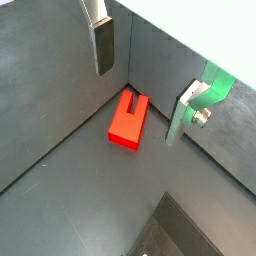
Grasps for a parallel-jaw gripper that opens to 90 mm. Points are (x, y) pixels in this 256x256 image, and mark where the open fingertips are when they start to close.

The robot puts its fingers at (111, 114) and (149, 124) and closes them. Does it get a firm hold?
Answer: Yes

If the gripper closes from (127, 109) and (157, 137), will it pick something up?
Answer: No

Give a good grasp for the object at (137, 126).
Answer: [[112, 115], [147, 127]]

